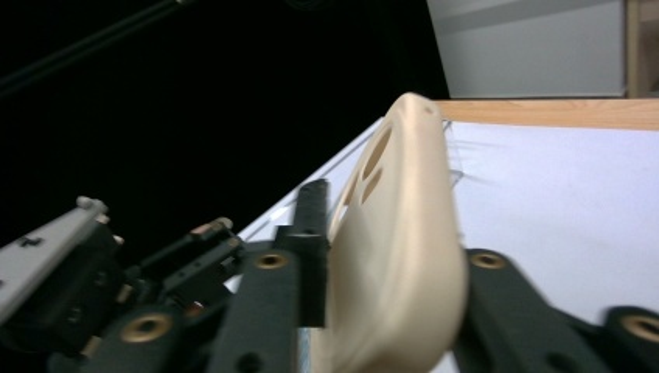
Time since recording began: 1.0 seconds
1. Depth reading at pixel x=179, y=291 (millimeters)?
179 millimeters or so.
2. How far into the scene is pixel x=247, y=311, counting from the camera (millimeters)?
Looks like 60 millimeters.
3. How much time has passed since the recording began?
1.0 seconds have passed since the recording began.
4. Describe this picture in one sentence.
A black gripper holds a cream phone case upright near a white surface with a wooden edge.
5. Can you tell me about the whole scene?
A cream phone case stands between the dark fingers of a gripper, which have brass-coloured fittings. Behind it is a white surface with a light wooden strip along its far edge. The upper left of the view is almost completely black.
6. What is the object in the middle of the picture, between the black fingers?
It is a cream-coloured phone case with holes near its top.
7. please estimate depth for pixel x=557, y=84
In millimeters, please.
It's roughly 1369 millimeters from the lens.
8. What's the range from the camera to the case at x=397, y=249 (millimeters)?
Roughly 69 millimeters from the viewpoint.
